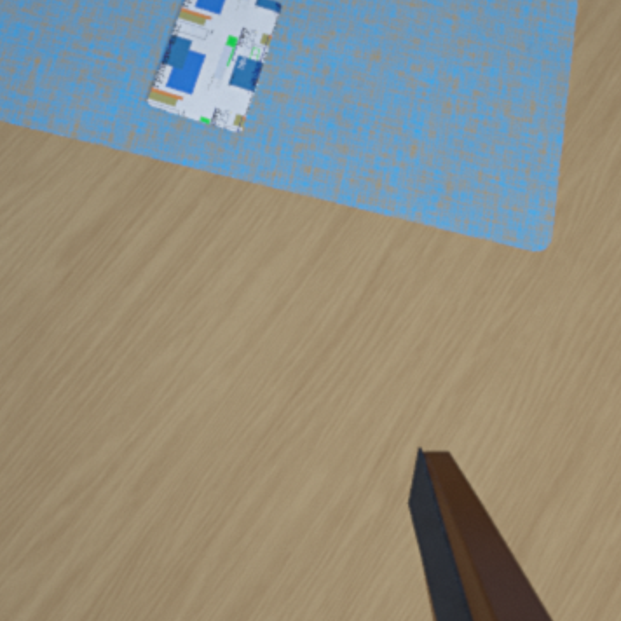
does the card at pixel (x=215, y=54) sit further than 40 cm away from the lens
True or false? False.
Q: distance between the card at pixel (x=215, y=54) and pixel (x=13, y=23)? 11.3 cm.
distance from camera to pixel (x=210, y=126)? 31.4 cm.
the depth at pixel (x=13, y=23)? 30.2 cm.
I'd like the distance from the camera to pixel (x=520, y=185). 34.3 cm.
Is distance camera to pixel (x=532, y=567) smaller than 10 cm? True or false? False.
